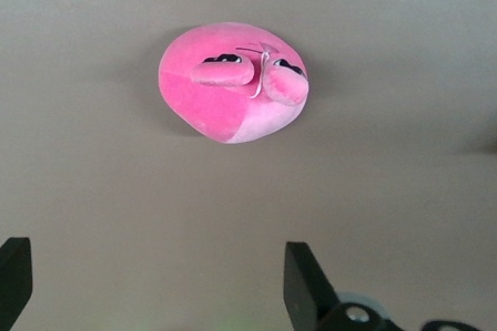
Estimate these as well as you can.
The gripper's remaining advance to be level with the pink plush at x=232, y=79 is 268 mm.
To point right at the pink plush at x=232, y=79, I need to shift 57 mm to the right and 66 mm up.
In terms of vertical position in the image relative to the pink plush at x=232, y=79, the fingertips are further down.
